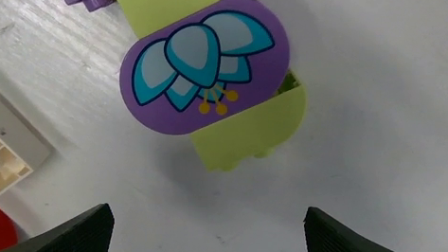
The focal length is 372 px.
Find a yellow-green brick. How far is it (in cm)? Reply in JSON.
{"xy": [247, 133], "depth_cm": 14.1}
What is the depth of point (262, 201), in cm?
19.5
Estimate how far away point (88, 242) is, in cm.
12.6
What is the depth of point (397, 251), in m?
0.21
